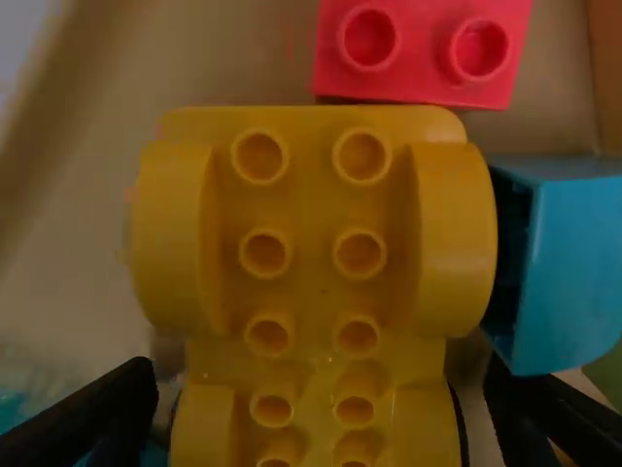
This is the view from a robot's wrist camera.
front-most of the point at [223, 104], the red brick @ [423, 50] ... The red brick @ [423, 50]
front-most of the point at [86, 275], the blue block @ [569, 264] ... The blue block @ [569, 264]
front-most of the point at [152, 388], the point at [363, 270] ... The point at [363, 270]
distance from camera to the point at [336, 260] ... 2.6 inches
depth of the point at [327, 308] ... 2.9 inches
